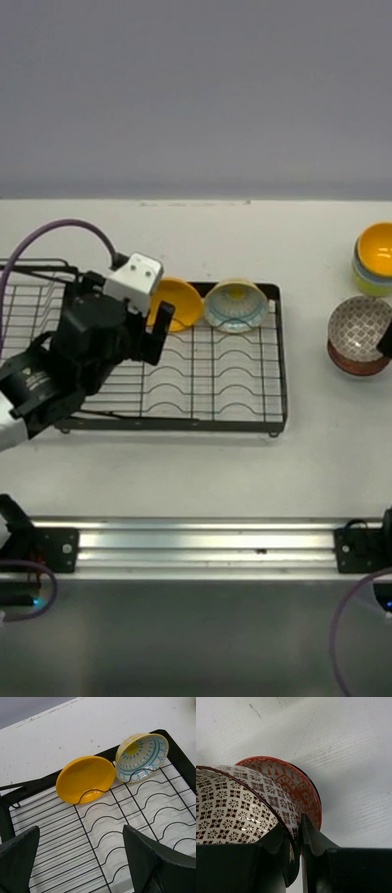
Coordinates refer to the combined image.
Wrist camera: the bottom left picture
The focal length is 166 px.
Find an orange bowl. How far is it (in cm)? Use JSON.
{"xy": [86, 780], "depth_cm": 35.6}
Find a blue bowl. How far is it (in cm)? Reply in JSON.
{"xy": [142, 756], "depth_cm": 38.8}
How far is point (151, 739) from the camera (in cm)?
34.5
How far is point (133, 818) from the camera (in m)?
0.367
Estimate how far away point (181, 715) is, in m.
0.454
